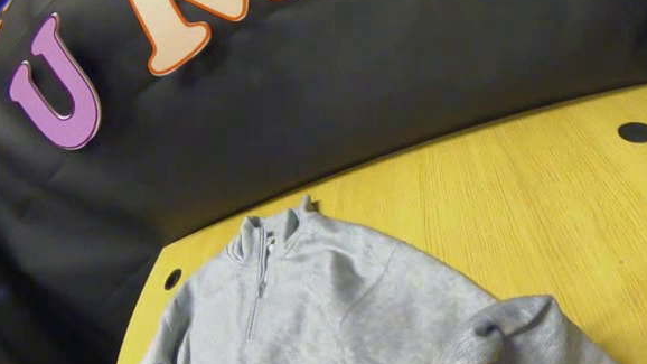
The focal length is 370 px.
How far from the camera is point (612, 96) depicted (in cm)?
41.5

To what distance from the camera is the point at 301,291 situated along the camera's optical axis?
1.317 ft

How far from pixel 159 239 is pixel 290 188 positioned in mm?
376

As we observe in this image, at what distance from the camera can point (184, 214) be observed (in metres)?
0.73

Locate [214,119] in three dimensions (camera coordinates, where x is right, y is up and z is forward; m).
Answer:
(-0.195, 0.123, 0.593)

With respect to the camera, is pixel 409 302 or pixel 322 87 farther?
pixel 322 87

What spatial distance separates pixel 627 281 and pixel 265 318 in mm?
400

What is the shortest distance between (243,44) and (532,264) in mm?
515

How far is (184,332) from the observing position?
0.49m

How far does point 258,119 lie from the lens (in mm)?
582

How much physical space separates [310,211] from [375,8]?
35.2cm

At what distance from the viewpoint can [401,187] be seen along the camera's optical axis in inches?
19.75

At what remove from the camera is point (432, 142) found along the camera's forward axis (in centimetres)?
55.4

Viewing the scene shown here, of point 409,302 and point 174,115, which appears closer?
point 409,302

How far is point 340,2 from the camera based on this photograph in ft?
1.48

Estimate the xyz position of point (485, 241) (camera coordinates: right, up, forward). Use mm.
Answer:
(168, -70, 342)

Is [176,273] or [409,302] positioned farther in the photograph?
[176,273]

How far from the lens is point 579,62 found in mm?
406

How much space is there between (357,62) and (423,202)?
9.76 inches

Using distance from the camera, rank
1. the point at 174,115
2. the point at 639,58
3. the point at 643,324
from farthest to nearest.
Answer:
the point at 174,115 > the point at 639,58 > the point at 643,324

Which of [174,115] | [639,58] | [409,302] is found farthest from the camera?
[174,115]

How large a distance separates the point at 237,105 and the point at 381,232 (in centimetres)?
33.5

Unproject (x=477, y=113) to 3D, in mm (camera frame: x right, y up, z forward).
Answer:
(225, 124, 502)
